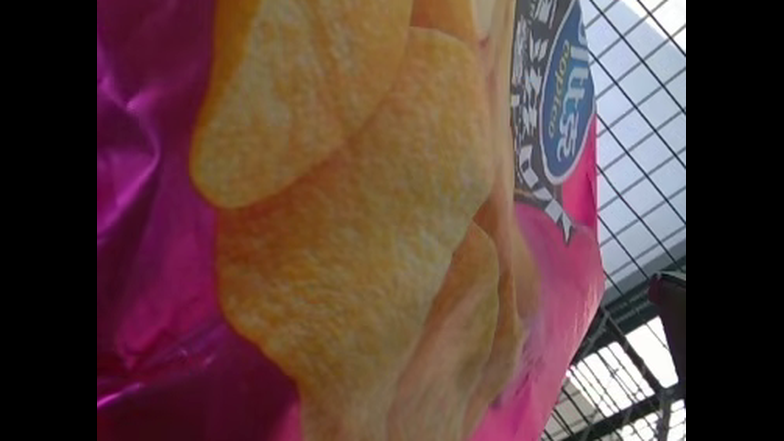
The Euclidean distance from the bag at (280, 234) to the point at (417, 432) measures 1.4 inches.
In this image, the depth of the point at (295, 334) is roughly 2.4 inches.
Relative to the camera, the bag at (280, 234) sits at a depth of 2.4 inches.
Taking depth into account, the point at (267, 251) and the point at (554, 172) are 3.3 inches apart.
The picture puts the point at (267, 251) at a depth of 2.4 inches.
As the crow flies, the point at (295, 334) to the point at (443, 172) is 1.0 inches.
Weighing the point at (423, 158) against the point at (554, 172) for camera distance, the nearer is the point at (423, 158).
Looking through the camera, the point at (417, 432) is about 3.1 inches away.
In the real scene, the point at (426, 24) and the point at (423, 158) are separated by 0.6 inches, point to point.
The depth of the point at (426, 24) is 2.9 inches.
